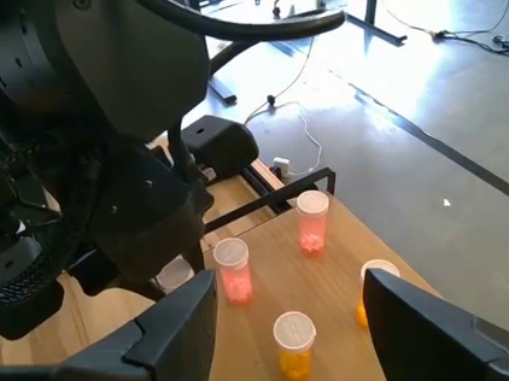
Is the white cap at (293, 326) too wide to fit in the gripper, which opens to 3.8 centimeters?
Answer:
No.
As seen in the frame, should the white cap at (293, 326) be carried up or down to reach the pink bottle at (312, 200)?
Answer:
Up.
